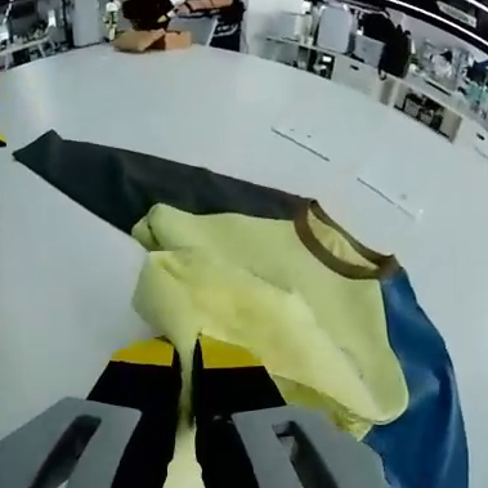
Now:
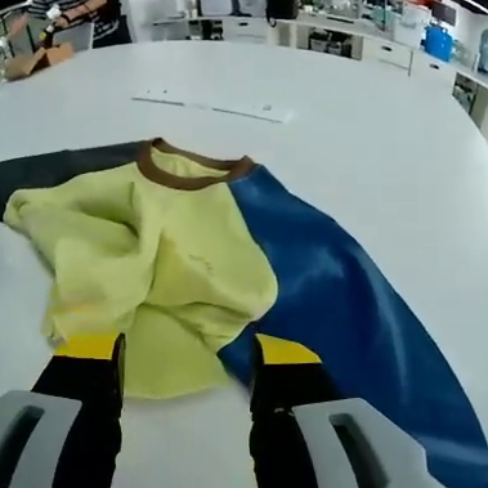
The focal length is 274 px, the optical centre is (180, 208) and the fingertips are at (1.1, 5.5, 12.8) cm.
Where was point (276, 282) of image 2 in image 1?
[407, 397]
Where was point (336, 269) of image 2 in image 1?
[436, 389]
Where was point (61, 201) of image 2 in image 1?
[205, 235]
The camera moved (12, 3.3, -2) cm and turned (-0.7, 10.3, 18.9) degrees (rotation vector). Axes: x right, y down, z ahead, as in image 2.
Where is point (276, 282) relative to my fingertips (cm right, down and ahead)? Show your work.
In image 1: (407, 397)
Lens distortion: too large to triangulate
Depth ≈ 16.2 cm
Right of the camera ≈ 6.0 cm
Down from the camera ≈ 4.7 cm
From the fingertips = (right, down, depth) − fingertips = (6.0, 4.7, 16.2) − (1.1, 5.5, 12.8) = (4.9, -0.8, 3.4) cm
Would closing now pinch that exact spot? no
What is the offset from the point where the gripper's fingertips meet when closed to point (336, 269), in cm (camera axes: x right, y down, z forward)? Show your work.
In image 1: (436, 389)
Lens distortion: too large to triangulate
Depth ≈ 18.0 cm
Right of the camera ≈ 11.8 cm
Down from the camera ≈ 4.7 cm
From the fingertips = (right, down, depth) − fingertips = (11.8, 4.7, 18.0) − (1.1, 5.5, 12.8) = (10.7, -0.8, 5.2) cm
Would closing now pinch that exact spot? no
